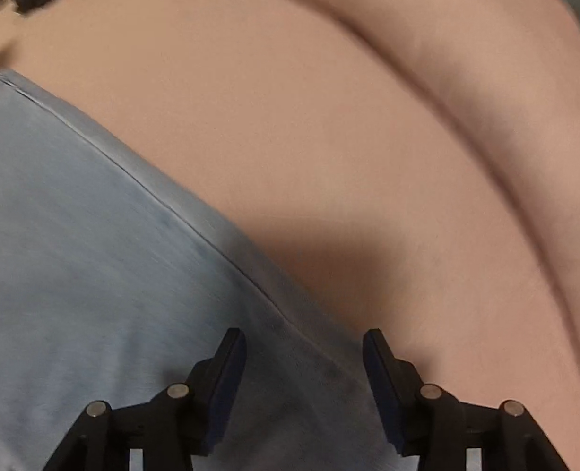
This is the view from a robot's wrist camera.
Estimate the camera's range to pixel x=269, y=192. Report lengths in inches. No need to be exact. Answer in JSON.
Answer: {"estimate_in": 5}
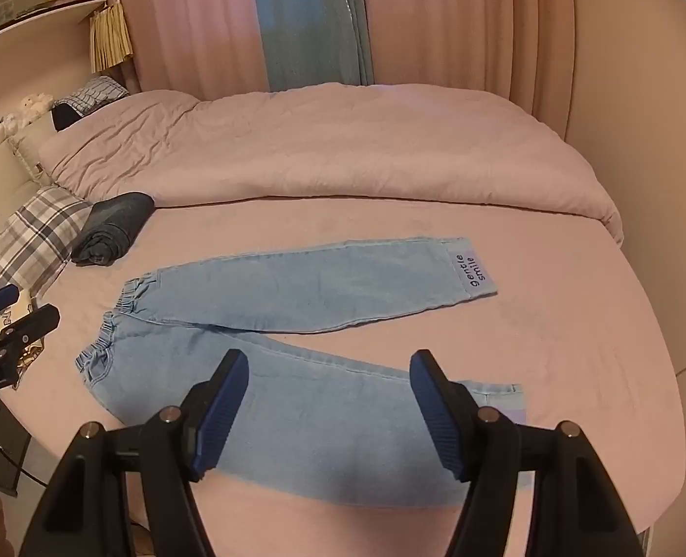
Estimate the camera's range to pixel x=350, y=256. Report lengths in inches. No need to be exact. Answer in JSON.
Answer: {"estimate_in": 20}
